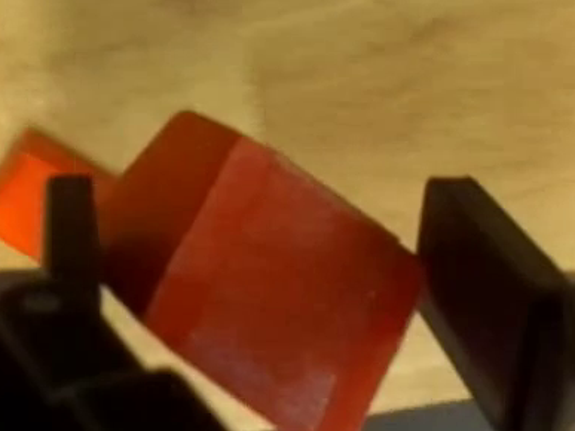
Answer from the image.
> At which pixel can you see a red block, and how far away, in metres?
(283, 283), 0.154 metres
